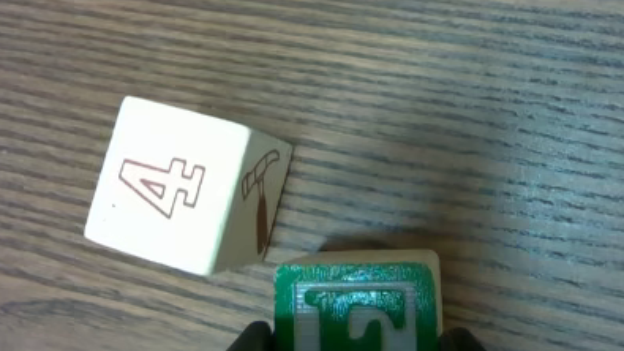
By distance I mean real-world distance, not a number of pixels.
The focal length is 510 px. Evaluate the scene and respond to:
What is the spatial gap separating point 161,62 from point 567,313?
121mm

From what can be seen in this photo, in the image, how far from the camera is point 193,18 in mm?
142

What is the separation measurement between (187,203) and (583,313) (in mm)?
90

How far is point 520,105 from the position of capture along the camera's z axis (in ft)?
0.39

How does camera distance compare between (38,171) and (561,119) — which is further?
(38,171)

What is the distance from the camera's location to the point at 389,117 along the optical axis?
126 millimetres

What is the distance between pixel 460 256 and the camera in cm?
11.9

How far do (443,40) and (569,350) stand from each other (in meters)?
0.08

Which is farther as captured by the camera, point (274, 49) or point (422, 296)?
point (274, 49)

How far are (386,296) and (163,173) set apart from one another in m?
0.05

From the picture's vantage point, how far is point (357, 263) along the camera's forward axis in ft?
0.30

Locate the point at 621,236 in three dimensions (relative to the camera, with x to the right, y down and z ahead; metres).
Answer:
(0.071, 0.014, 0.109)

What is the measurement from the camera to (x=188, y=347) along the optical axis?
13.5cm

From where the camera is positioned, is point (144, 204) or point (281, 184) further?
point (281, 184)

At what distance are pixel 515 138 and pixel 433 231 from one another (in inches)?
1.17

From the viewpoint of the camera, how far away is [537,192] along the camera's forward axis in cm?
11.5

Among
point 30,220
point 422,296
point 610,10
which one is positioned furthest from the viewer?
point 30,220

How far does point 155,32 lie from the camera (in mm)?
145

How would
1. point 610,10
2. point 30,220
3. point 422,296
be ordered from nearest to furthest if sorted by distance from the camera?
point 422,296 → point 610,10 → point 30,220

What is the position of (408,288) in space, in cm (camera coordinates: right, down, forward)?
(1.7, 2.0, 8.8)

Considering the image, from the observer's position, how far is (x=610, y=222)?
110 mm

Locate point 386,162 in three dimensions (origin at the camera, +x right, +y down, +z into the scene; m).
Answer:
(0.019, -0.003, 0.125)
